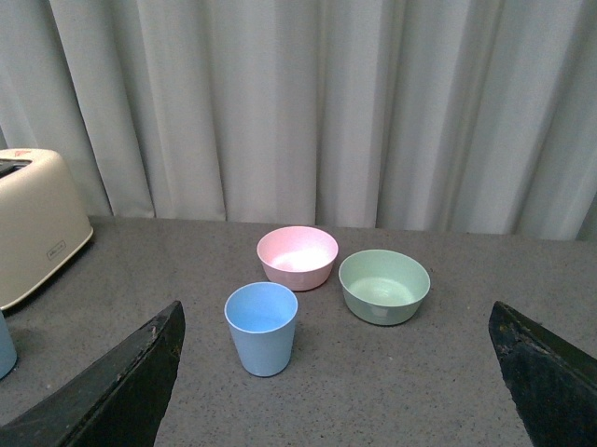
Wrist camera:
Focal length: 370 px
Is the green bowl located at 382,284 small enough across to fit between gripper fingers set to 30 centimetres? Yep
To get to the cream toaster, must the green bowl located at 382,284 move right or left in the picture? Left
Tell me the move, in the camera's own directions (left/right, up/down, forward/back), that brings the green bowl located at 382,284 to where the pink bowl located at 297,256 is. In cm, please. Left 12.4 centimetres, up 3.6 centimetres, forward 6.3 centimetres
